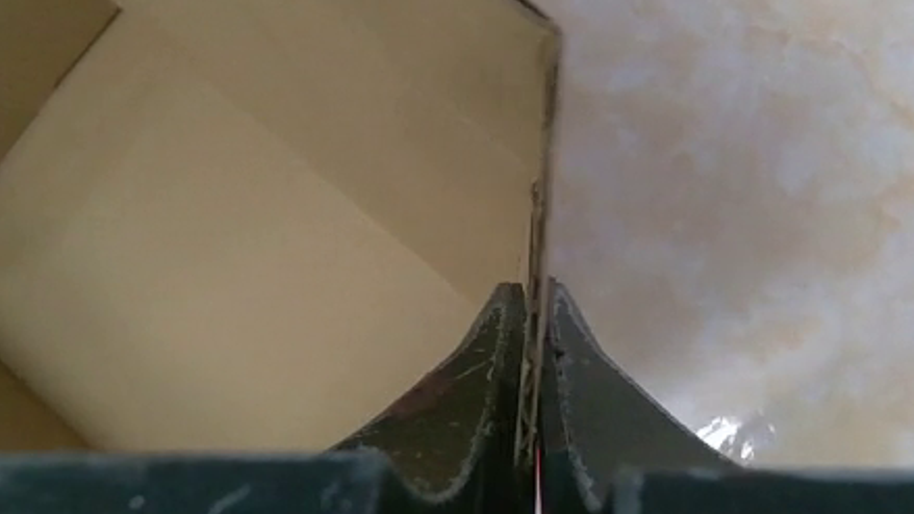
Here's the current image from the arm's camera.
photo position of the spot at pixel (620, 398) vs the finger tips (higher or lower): lower
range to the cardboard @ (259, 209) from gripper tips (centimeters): 26.5
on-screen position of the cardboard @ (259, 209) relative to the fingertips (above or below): above
